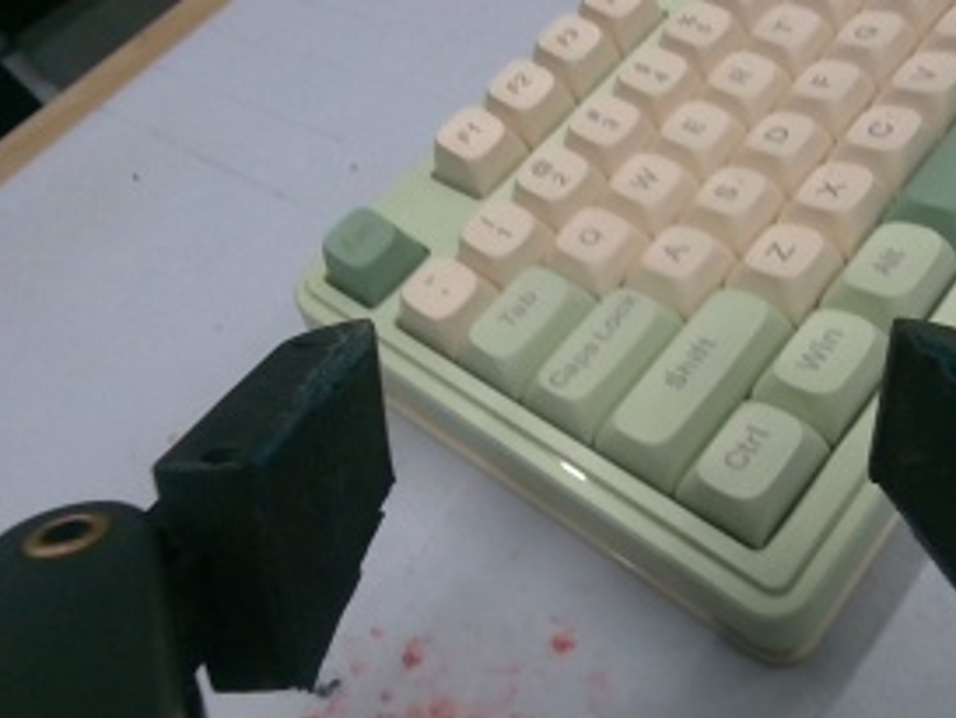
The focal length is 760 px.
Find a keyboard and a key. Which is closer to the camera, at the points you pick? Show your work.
Keyboard: pixel (744, 176), depth ≈ 16.0 cm
Key: pixel (698, 380), depth ≈ 13.7 cm
Compare the depths: 13.7 < 16.0
Answer: key
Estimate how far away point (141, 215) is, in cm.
27.9
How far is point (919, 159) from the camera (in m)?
0.156
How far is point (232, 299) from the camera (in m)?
0.238
